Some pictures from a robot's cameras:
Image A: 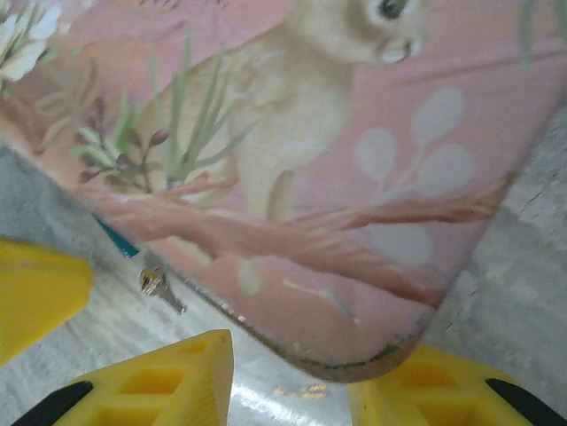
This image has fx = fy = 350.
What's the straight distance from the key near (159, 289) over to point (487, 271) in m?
0.141 m
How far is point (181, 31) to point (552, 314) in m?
0.135 m
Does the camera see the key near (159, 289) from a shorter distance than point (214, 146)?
nope
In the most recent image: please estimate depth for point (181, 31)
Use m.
0.072 m
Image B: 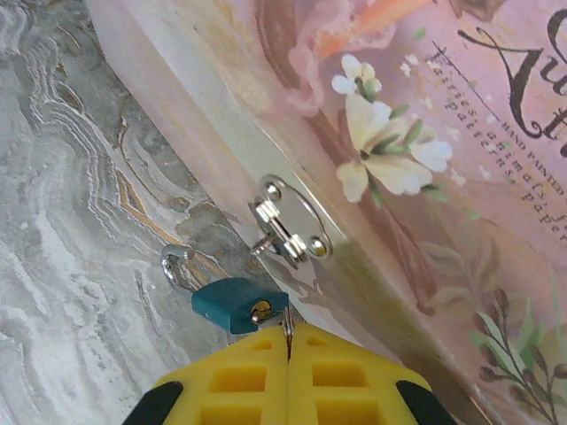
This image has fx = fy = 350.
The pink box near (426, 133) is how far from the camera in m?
0.083 m
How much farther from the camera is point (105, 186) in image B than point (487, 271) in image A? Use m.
0.023 m
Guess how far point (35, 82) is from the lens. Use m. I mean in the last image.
0.145 m
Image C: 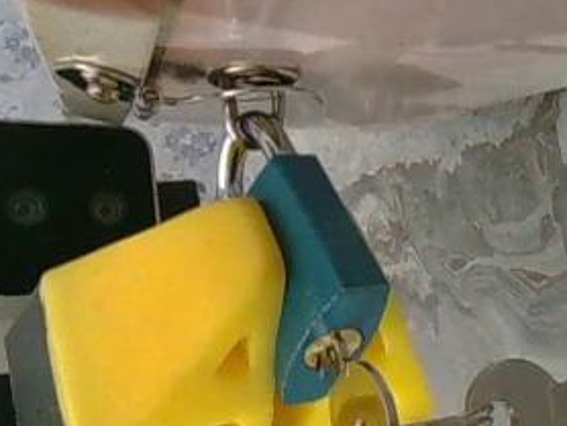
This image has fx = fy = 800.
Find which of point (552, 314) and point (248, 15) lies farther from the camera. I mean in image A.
point (552, 314)
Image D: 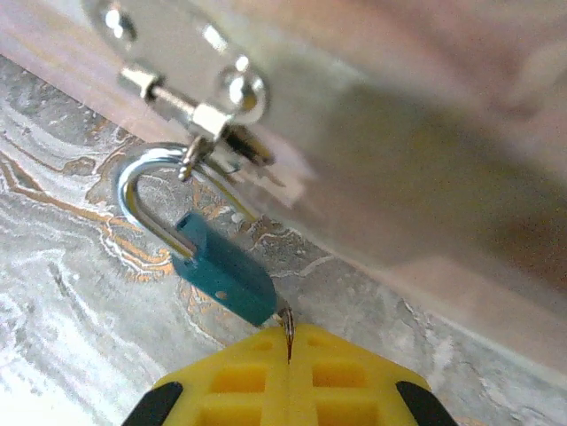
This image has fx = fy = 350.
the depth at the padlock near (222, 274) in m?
0.080 m
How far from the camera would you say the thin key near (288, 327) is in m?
0.092 m
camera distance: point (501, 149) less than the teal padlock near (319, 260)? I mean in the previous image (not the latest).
nope
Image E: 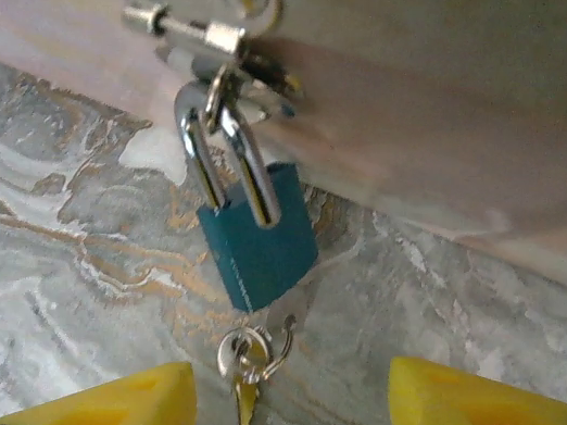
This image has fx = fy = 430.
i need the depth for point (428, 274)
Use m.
0.107 m
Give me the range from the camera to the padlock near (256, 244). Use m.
0.087 m
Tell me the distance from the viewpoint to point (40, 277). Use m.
0.118 m
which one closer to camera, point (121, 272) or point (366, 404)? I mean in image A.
point (366, 404)
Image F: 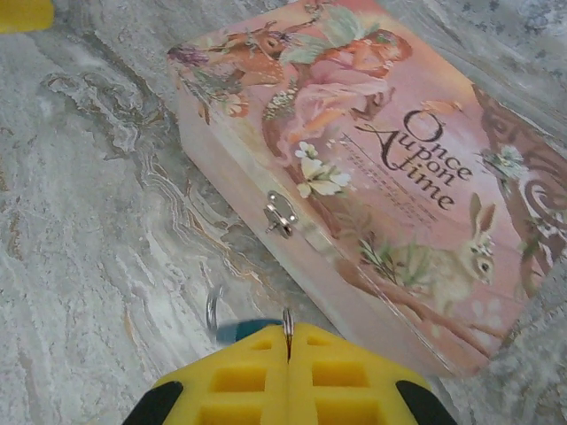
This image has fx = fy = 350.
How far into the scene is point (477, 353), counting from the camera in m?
0.162 m
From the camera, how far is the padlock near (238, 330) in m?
0.227 m
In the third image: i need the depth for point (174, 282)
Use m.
0.107 m
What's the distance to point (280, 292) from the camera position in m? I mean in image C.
0.102 m
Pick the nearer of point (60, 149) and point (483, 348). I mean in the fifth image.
point (483, 348)
